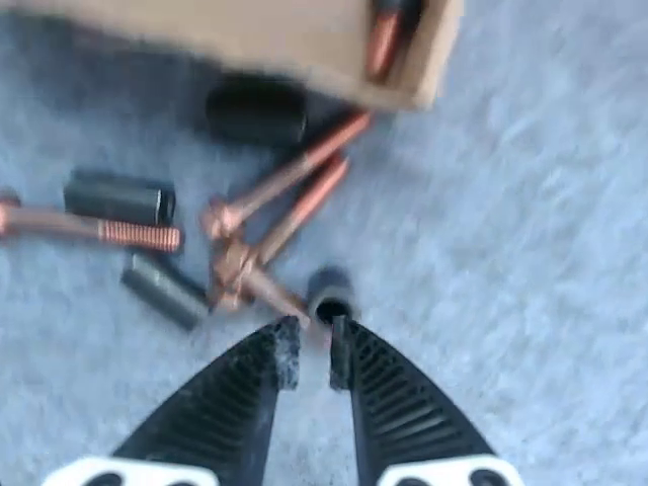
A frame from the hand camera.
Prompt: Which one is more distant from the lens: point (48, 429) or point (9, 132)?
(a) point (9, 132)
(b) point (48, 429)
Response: b

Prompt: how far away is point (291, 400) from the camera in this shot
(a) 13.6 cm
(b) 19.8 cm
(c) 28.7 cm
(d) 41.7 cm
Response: b

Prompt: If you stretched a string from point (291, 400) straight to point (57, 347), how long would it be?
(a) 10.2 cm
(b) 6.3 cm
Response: a

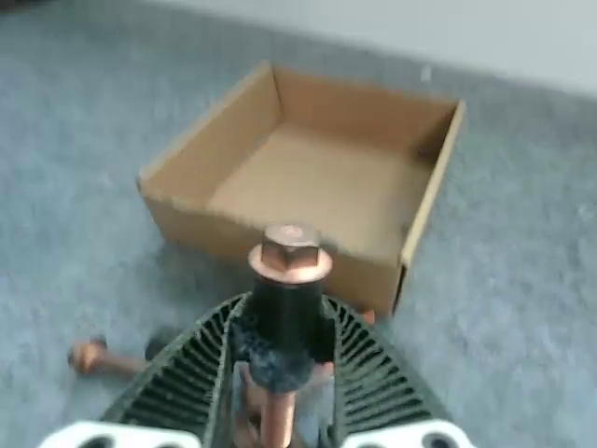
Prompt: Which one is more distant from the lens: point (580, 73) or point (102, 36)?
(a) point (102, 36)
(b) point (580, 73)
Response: a

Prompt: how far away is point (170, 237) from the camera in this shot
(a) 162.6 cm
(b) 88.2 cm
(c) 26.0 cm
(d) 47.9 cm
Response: c

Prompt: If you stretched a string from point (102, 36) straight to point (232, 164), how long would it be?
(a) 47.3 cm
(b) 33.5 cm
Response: b

